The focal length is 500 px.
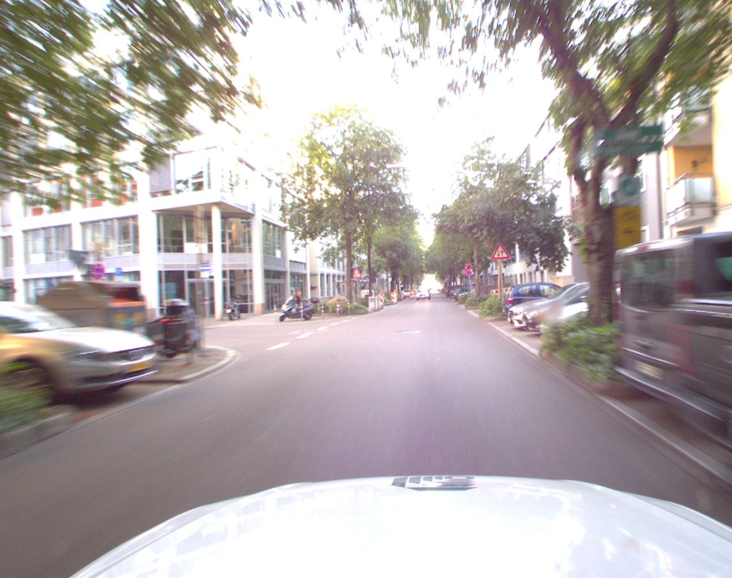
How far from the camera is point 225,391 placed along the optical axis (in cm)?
822

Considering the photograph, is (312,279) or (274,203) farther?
(312,279)

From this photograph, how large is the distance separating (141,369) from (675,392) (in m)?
7.40

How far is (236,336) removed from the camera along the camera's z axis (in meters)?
18.7

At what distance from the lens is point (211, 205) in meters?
30.4

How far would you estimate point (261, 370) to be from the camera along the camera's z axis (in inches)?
403

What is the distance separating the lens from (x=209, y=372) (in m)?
10.3

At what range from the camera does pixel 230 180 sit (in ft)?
100.0

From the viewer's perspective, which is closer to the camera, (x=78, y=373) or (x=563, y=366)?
(x=78, y=373)

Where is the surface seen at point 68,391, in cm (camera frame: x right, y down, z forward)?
(-401, 138, 747)

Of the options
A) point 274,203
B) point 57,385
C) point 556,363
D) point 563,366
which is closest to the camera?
point 57,385

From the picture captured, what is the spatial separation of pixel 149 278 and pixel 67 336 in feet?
82.5

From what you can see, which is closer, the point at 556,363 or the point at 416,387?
the point at 416,387

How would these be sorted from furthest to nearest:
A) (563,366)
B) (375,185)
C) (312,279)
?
(312,279) → (375,185) → (563,366)

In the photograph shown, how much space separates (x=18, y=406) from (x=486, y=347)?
9337 millimetres

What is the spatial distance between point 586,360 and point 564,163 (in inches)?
169

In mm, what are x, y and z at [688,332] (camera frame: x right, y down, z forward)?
(2296, 302, 3328)

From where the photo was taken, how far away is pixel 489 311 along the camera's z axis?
21287mm

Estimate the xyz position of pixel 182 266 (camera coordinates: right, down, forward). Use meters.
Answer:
(-11.00, -1.42, 32.49)

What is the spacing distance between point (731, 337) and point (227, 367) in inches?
386

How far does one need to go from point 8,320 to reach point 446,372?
288 inches

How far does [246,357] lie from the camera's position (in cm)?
1240

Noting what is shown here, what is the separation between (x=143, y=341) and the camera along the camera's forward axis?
8478mm
